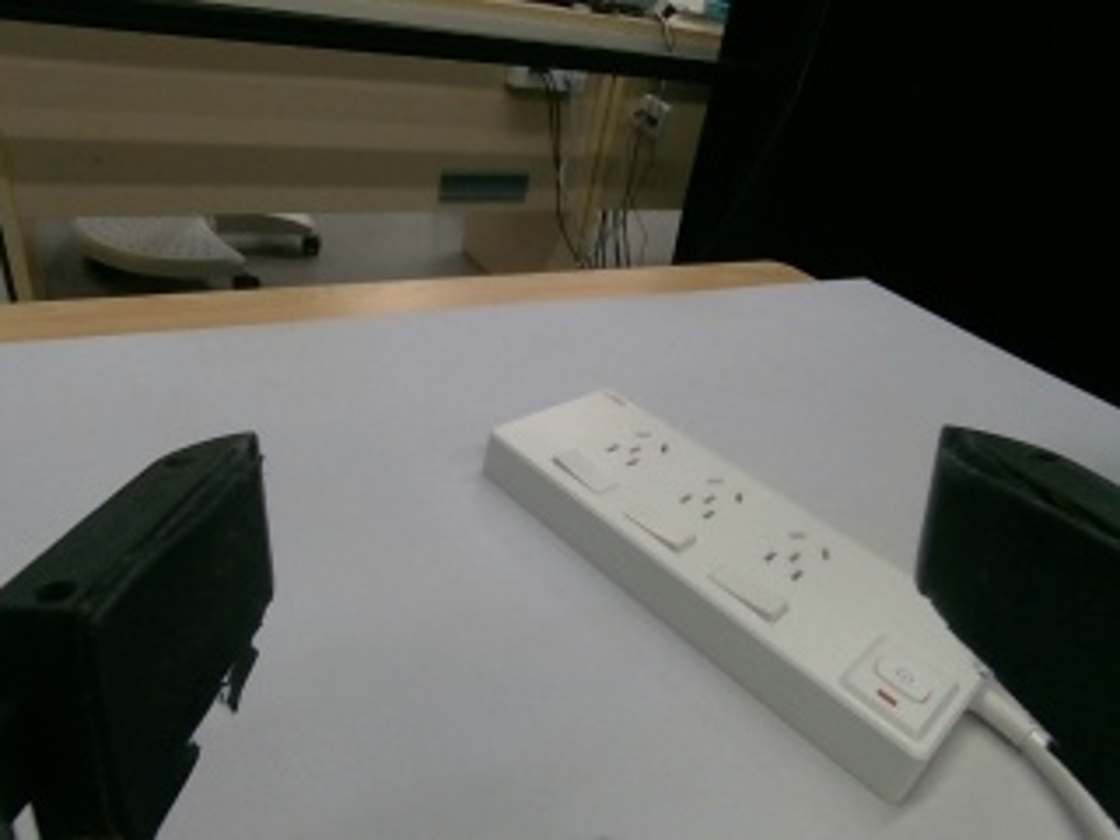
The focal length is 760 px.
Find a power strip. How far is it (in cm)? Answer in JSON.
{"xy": [806, 617], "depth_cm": 28.3}
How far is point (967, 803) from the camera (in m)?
0.25
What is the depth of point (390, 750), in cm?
24.0
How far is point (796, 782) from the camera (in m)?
0.25
